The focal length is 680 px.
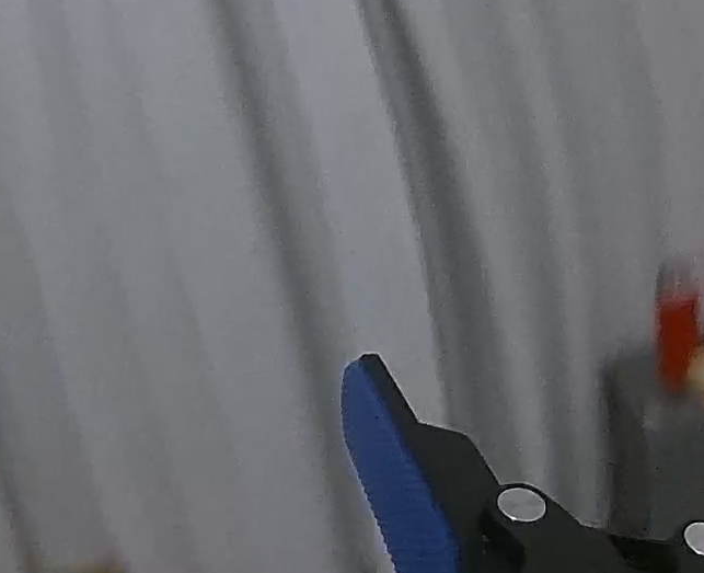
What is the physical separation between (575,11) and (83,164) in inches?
37.98

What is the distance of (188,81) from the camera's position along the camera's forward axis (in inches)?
44.20

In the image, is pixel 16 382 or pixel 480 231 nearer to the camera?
pixel 480 231

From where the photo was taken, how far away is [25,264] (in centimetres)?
128.1

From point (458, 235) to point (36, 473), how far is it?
41.82 inches

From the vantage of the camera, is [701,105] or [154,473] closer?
[701,105]

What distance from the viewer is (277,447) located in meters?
1.222

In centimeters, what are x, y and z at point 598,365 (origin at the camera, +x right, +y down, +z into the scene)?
(45.2, 14.6, 115.7)

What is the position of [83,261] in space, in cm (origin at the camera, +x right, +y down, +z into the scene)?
(-52.1, -4.5, 124.2)

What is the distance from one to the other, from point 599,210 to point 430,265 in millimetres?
322

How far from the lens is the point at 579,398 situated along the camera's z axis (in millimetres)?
1157

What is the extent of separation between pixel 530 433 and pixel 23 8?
126.9 cm

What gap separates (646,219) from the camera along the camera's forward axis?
110.8cm

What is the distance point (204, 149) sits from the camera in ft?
3.732

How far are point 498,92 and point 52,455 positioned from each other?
3.862 feet

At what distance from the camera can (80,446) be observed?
1.342 metres

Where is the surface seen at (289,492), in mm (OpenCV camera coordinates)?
(-102, 389, 1238)

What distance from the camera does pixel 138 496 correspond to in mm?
1318

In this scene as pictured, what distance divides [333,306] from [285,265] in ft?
0.367

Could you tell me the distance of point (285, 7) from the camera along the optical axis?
104.1 centimetres

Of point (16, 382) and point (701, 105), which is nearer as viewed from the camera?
point (701, 105)
